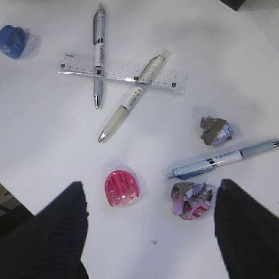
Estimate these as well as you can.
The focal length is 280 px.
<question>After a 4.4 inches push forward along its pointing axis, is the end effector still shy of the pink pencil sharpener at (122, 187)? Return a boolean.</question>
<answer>True</answer>
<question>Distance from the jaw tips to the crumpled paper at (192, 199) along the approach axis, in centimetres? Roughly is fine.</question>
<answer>16 centimetres</answer>
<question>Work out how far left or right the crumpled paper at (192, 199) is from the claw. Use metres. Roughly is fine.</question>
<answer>0.05 metres to the right</answer>
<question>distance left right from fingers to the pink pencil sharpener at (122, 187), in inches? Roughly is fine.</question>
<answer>1 inch to the left</answer>
